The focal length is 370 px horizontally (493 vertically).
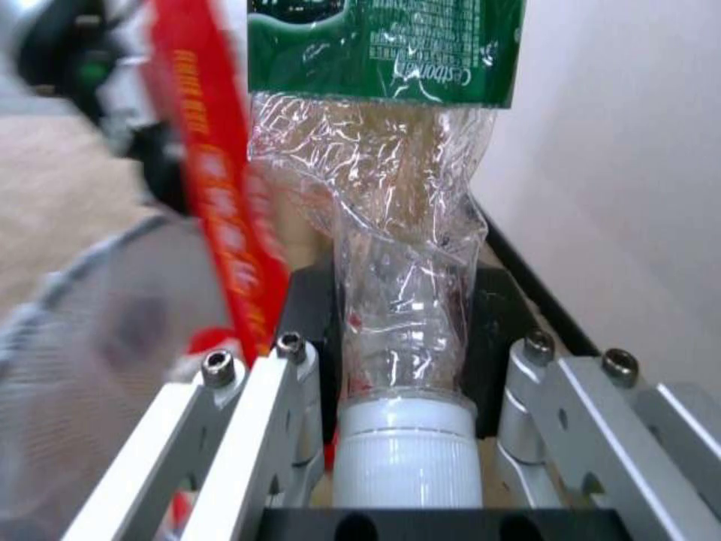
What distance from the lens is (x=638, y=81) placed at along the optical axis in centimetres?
75.9

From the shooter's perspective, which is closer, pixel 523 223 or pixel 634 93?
pixel 634 93

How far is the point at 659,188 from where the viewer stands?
2.430 feet

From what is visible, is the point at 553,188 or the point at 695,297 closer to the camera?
the point at 695,297

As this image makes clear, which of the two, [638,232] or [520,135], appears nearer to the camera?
[638,232]

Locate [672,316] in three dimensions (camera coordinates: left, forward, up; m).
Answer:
(-0.638, 0.742, -0.071)

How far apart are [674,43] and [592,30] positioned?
17.4 centimetres

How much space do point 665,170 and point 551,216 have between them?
0.868ft

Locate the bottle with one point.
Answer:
(405,285)

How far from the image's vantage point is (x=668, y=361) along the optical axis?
757 mm

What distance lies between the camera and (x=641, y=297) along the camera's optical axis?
79.0 centimetres

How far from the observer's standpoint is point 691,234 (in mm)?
700

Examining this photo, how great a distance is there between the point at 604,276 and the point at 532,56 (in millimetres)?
471

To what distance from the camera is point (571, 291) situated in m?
0.937

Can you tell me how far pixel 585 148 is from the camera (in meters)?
0.870

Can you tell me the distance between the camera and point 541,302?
1.006 metres

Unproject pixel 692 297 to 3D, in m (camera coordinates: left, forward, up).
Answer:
(-0.649, 0.709, -0.039)

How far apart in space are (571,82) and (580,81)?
0.085 ft
